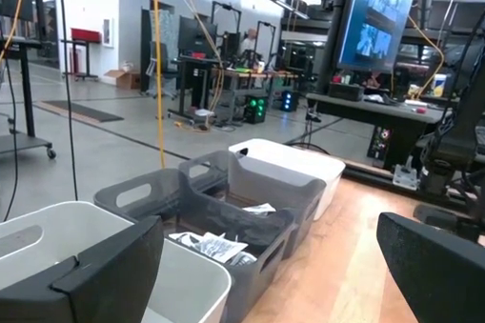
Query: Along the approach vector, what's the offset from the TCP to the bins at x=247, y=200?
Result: 392 mm
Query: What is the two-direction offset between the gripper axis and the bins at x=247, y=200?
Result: 1 mm to the right, 177 mm down
